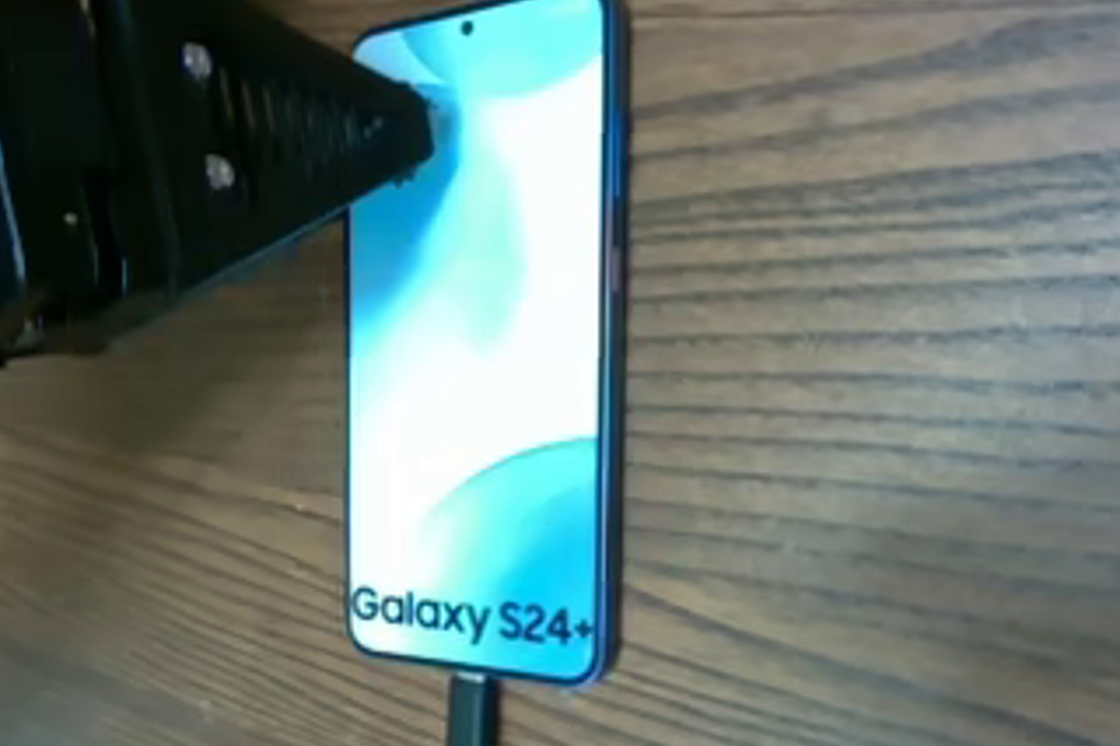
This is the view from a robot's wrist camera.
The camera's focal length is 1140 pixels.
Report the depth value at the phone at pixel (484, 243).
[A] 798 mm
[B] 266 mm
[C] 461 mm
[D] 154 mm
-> [B] 266 mm
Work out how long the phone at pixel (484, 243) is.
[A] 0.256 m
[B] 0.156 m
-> [B] 0.156 m
